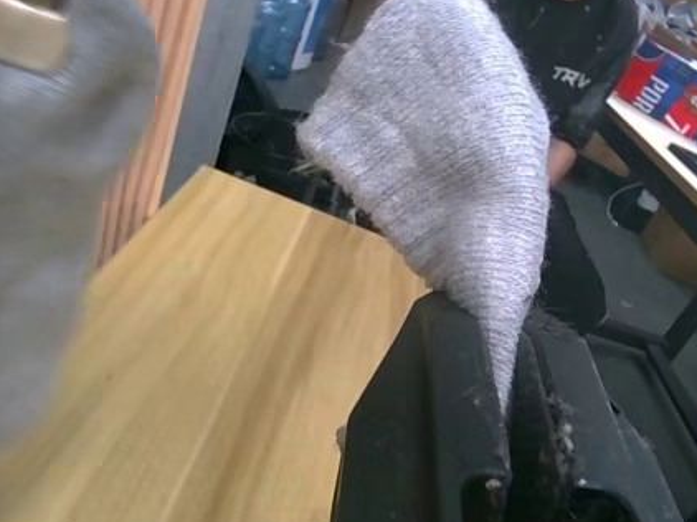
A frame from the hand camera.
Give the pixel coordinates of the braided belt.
No braided belt in view, so I can't say.

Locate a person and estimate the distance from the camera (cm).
[559, 10], 100 cm

